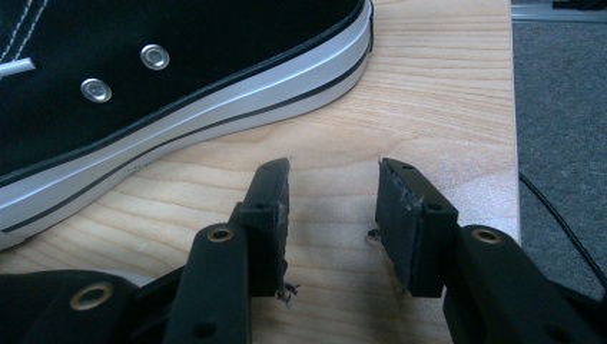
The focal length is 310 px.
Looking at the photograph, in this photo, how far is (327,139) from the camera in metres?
0.14

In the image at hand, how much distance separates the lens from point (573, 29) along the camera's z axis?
955mm

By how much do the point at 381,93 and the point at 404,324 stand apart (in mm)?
95

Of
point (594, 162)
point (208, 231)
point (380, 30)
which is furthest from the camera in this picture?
point (594, 162)

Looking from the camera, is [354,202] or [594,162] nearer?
[354,202]

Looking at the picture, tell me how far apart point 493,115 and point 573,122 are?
923mm

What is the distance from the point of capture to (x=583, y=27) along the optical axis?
0.95m

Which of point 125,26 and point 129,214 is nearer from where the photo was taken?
point 125,26

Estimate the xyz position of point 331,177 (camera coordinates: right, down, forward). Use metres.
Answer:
(0.011, 0.002, 0.125)

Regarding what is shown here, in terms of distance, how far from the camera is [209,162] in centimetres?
14.0

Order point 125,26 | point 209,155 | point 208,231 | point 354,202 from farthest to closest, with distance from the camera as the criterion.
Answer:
point 209,155
point 354,202
point 125,26
point 208,231

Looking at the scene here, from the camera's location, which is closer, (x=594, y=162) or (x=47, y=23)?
(x=47, y=23)

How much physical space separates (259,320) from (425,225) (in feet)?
0.21

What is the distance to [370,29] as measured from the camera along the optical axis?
0.14 metres

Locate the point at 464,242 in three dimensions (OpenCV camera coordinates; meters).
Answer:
(0.034, 0.015, 0.065)

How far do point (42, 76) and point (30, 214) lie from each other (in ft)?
0.20

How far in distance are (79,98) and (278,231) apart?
8.3cm

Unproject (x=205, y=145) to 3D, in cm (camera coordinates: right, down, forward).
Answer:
(-4.6, -1.2, 14.6)

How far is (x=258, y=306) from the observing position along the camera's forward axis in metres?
0.10

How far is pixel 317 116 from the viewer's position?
14.2 cm

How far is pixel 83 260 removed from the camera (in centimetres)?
12.6

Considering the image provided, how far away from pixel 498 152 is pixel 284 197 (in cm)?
8.8

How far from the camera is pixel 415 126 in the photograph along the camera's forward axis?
130 millimetres
